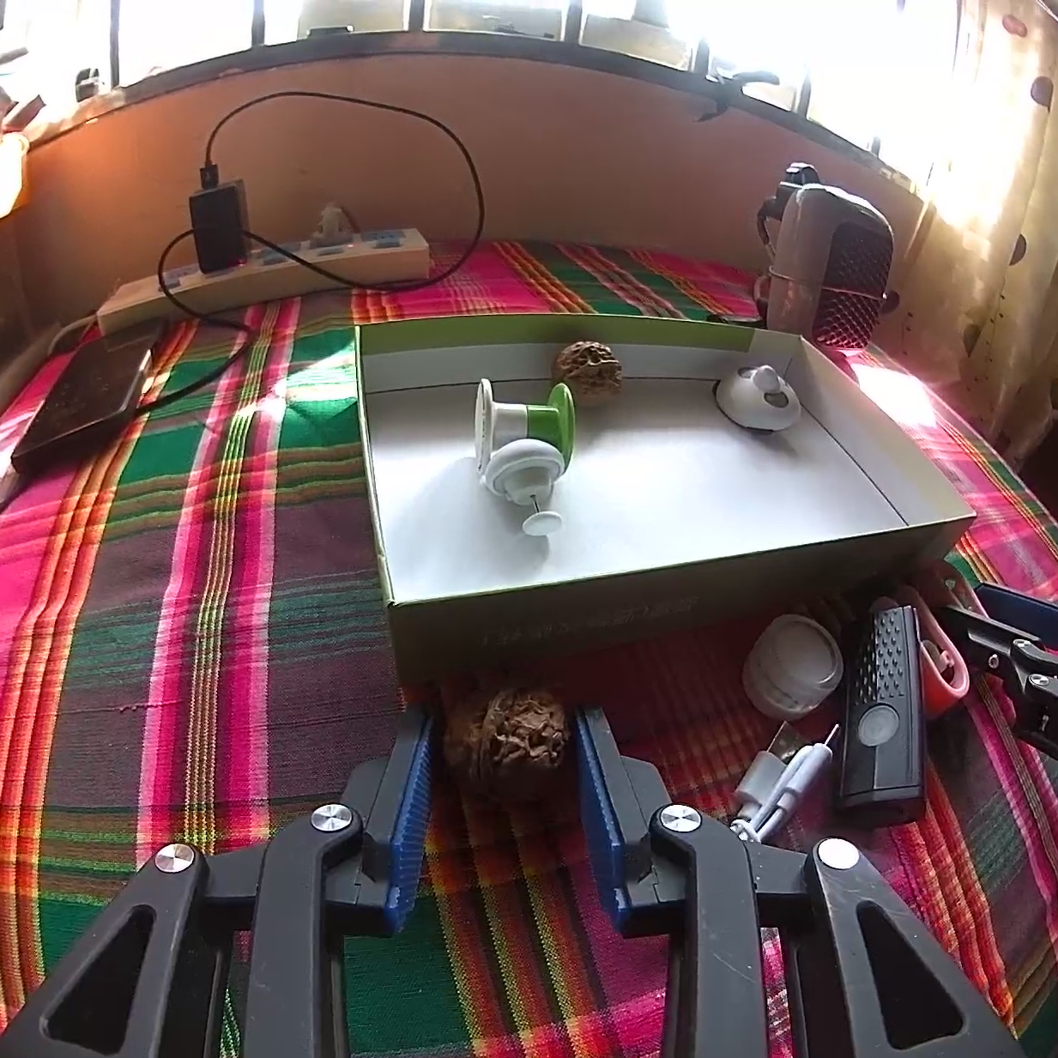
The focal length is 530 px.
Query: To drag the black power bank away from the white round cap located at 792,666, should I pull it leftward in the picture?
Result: Yes
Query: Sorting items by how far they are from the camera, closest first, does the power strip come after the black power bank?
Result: Yes
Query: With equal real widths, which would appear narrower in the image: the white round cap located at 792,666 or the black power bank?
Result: The black power bank
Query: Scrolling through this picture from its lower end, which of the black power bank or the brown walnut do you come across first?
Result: The brown walnut
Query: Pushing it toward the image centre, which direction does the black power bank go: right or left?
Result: Right
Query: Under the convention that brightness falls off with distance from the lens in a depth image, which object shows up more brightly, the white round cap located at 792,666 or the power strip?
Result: The white round cap
